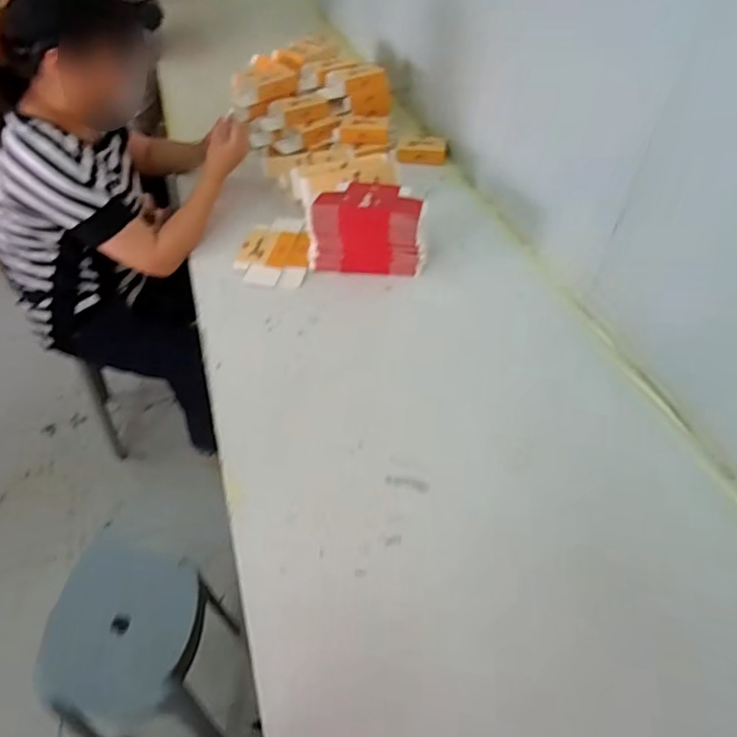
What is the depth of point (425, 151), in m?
1.442
